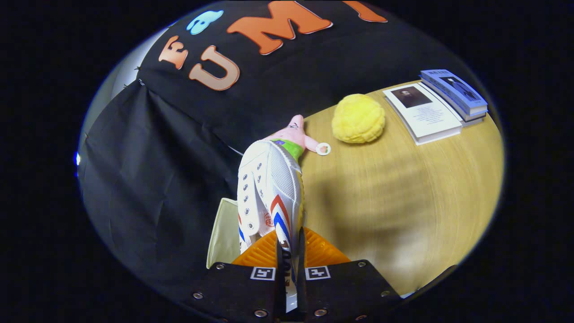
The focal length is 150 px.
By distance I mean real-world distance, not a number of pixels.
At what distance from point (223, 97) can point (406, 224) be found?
1125 millimetres

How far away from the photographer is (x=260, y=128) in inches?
39.76

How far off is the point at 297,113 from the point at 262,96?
245 millimetres

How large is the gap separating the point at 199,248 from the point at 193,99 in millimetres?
1202

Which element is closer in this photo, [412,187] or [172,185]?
[412,187]

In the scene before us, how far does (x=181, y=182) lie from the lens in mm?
779

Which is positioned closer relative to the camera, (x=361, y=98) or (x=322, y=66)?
(x=361, y=98)

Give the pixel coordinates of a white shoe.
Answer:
(269, 188)

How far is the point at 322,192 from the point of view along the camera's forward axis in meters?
0.41

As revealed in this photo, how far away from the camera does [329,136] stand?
511 mm

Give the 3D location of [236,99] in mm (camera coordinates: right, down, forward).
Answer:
(-356, -496, 804)

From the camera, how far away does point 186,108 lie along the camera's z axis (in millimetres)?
847

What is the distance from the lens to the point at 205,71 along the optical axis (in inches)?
23.55

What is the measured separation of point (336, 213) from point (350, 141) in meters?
0.23

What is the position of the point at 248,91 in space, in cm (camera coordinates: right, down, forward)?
(-25.3, -51.2, 73.6)

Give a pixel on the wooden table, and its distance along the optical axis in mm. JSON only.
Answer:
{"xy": [403, 193], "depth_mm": 257}

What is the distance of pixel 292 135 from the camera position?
0.50 m

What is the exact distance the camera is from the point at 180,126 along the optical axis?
83.8cm

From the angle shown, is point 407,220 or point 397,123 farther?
point 397,123
